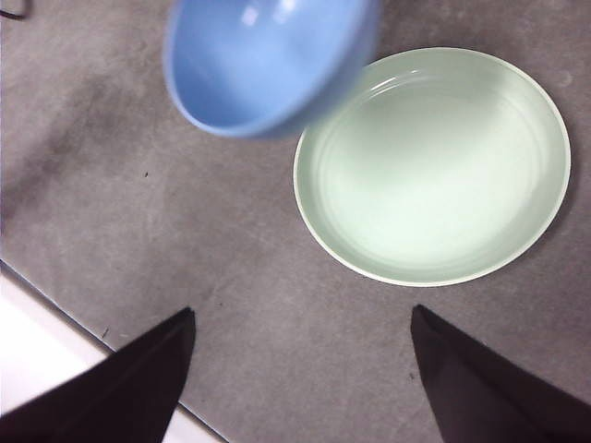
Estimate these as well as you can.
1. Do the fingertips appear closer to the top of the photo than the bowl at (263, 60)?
Nope.
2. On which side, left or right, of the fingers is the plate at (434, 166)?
right
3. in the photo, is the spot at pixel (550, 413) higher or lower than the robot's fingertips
Lower.
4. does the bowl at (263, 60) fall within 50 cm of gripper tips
Yep.
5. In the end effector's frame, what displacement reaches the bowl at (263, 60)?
Left 3.1 cm / up 7.1 cm / forward 24.4 cm.
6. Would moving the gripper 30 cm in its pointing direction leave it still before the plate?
Nope.
